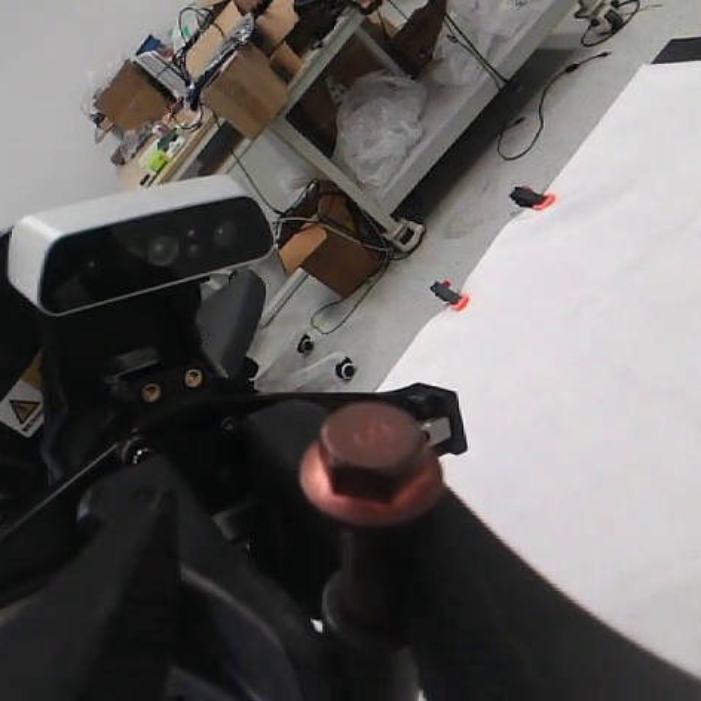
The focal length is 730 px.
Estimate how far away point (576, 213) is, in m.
0.647
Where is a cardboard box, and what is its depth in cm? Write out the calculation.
Position in the image: (129, 103)
Edge pixels: (115, 124), (151, 81)
Size in pixels = √((151 − 115)² + (124 − 81)²) = 56 px
Actual size ≈ 25.0 cm
Distance from the camera = focal length × actual size ÷ size in pixels = 730 × 25.0 ÷ 56 = 325.9 cm
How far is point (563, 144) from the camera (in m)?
2.007
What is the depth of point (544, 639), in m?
0.077
